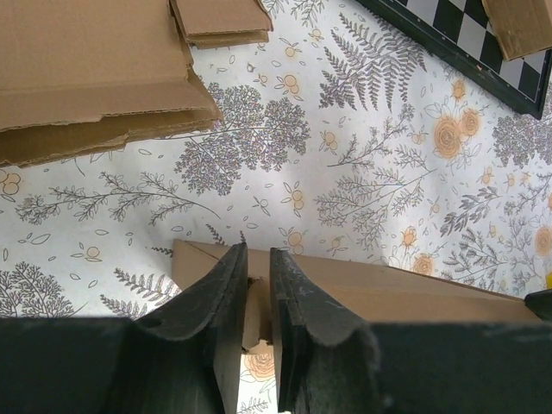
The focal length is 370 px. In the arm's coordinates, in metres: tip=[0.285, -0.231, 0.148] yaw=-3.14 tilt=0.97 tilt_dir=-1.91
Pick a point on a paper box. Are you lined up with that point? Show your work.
Paper box: pixel (39, 81)
Going straight down, the gripper lands at: (180, 239)
Gap right in the image ≈ -0.087 m
Gap up in the image ≈ 0.092 m
Image right, in the arm's axes = (cos(yaw), sin(yaw)) = (cos(-3.14), sin(-3.14)) = (-1.000, -0.002)
Image up, in the arm's axes = (-sin(yaw), cos(yaw)) = (0.002, -1.000)
Move = gap right × image right + gap up × image up = -0.087 × (-1.000, -0.002) + 0.092 × (0.002, -1.000) = (0.087, -0.092) m
New position = tip + move = (0.285, -0.231) + (0.087, -0.092) = (0.372, -0.323) m
Distance to move = √(0.087² + (-0.092)²) = 0.127 m
Lined up (within 0.02 m)? 0.127 ≥ 0.02, so no
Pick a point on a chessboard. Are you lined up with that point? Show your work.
Chessboard: pixel (445, 23)
Going straight down, the gripper lands at: (180, 239)
Gap right in the image ≈ 0.252 m
Gap up in the image ≈ 0.205 m
Image right, in the arm's axes = (cos(yaw), sin(yaw)) = (cos(-3.14), sin(-3.14)) = (-1.000, -0.002)
Image up, in the arm's axes = (-sin(yaw), cos(yaw)) = (0.002, -1.000)
Move = gap right × image right + gap up × image up = 0.252 × (-1.000, -0.002) + 0.205 × (0.002, -1.000) = (-0.252, -0.206) m
New position = tip + move = (0.285, -0.231) + (-0.252, -0.206) = (0.033, -0.437) m
Distance to move = √((-0.252)² + (-0.206)²) = 0.325 m
Lined up (within 0.02 m)? 0.325 ≥ 0.02, so no
